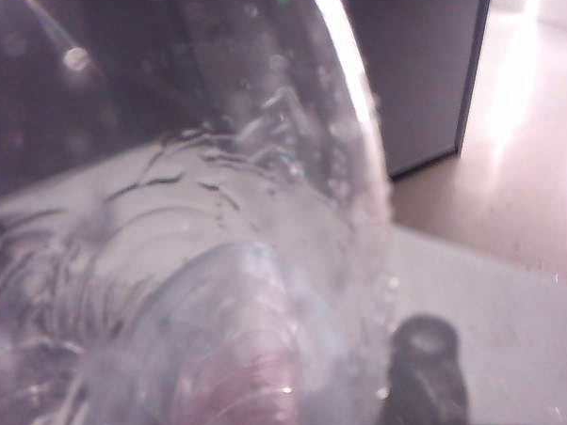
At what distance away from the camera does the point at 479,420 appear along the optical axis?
0.221 meters

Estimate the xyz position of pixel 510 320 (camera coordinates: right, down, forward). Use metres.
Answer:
(0.148, 0.070, 0.280)

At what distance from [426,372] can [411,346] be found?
0.065 ft

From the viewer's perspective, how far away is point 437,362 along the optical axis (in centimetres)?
25.3

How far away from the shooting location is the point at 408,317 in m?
0.284

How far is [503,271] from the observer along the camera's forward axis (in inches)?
12.75

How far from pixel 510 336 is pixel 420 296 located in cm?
5.9

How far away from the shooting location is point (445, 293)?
0.303m

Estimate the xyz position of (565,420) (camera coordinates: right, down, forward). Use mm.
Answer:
(144, 107, 218)

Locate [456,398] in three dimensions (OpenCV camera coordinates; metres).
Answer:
(0.093, 0.100, 0.233)

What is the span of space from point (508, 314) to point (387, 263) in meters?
0.088

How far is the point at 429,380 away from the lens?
243mm

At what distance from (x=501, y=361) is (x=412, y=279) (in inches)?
3.24

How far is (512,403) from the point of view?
228 mm

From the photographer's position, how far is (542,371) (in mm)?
245

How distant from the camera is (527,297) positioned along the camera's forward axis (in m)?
0.298

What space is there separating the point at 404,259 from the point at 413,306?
0.172 ft
